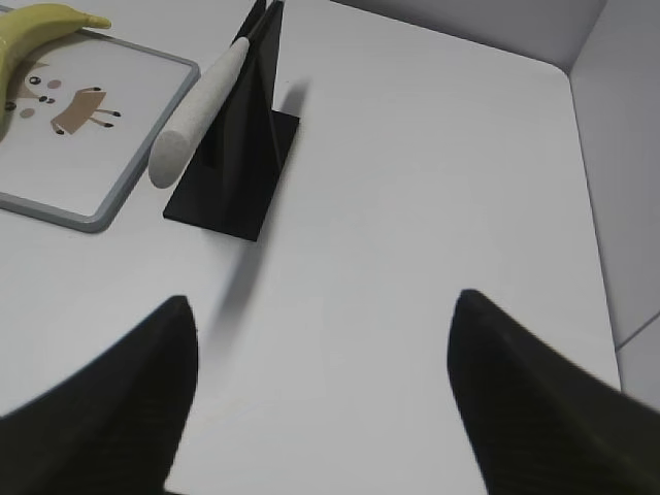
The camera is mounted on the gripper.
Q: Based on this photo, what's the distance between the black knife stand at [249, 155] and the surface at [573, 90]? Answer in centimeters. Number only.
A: 42.6
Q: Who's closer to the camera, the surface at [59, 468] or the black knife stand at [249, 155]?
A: surface at [59, 468]
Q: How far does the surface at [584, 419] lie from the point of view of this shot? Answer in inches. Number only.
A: 2.8
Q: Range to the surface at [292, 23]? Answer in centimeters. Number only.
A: 59.7
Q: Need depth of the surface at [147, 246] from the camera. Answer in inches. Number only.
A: 15.3
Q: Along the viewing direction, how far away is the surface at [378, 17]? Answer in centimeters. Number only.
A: 64.0
